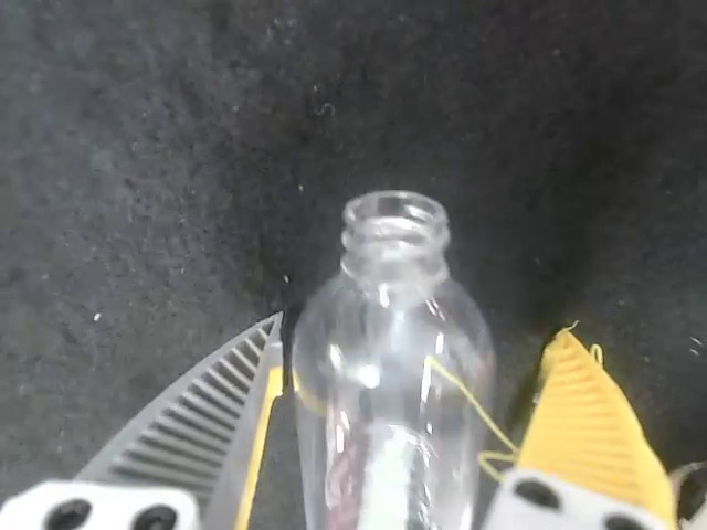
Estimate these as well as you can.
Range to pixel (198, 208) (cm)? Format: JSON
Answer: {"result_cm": 11.3}
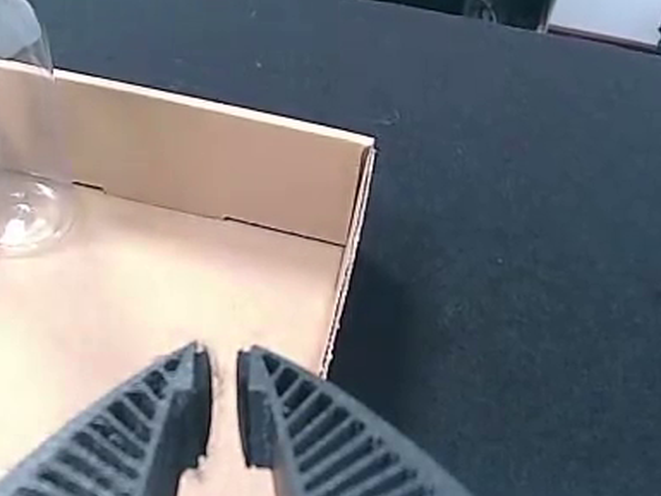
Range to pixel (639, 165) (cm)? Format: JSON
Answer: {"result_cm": 34.5}
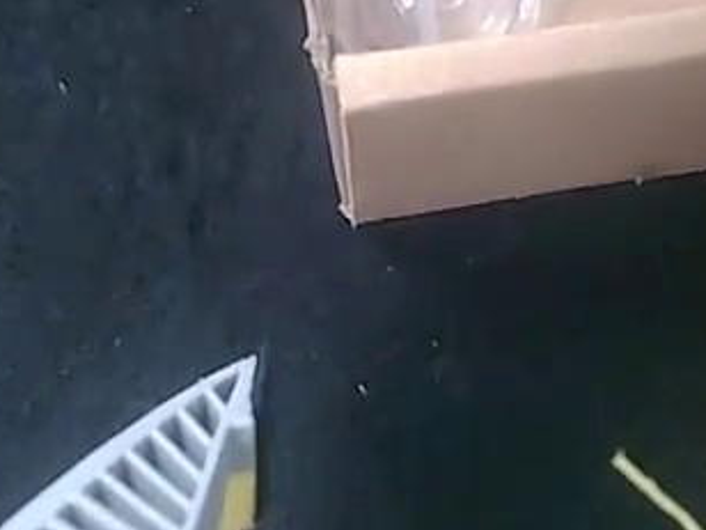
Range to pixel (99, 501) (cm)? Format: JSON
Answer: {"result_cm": 10.9}
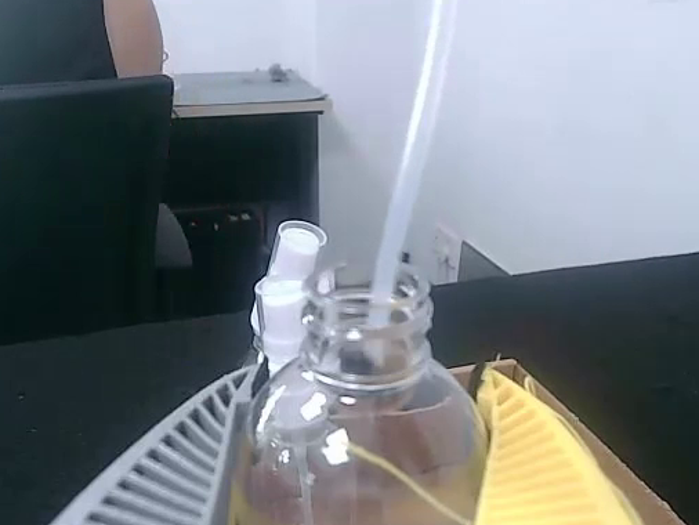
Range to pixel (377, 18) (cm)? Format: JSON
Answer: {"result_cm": 140.4}
